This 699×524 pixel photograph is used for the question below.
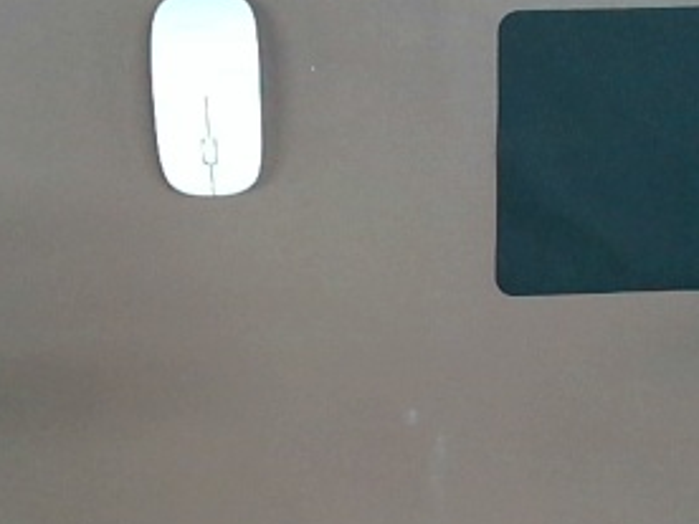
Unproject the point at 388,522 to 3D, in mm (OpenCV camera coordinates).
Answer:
(23, 160, 605)

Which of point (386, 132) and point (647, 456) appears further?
point (647, 456)

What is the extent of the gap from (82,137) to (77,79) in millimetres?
32

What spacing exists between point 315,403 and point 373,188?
13.3cm

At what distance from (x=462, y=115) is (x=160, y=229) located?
18.2 centimetres

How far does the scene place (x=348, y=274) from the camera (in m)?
0.568

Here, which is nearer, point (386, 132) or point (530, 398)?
point (386, 132)

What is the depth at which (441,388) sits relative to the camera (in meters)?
0.587

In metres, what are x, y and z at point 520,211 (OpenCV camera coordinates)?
(0.097, -0.029, 0.565)

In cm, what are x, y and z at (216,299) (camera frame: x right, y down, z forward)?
(-7.7, 2.2, 56.7)

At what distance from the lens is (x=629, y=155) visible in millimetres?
561

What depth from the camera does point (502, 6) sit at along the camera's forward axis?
0.538 metres

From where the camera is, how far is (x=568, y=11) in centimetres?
54.0

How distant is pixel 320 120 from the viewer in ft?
1.794

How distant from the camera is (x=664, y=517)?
2.018 feet

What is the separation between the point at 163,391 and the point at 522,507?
0.230 meters

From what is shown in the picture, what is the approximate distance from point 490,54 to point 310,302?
17.3 cm

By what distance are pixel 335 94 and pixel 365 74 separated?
0.79 inches

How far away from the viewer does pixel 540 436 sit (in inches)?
23.52

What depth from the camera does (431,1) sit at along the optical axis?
0.535m

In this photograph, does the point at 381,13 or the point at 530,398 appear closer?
the point at 381,13
